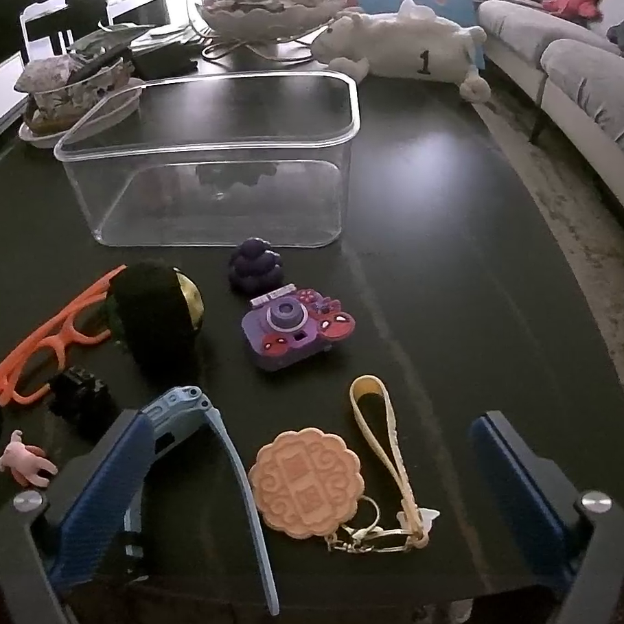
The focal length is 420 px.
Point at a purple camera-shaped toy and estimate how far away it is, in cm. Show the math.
Pixel: (287, 326)
Opposite edges: (248, 341), (340, 303)
Apparent size = sqrt((340 - 248)**2 + (341 - 303)**2) = 100 px
Real size ~ 6.1 cm
Distance = focal length * real size / apparent size = 420 * 6.1 / 100 = 25.6 cm
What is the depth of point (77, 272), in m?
0.315
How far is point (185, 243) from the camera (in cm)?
32.9
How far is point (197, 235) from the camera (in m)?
0.323
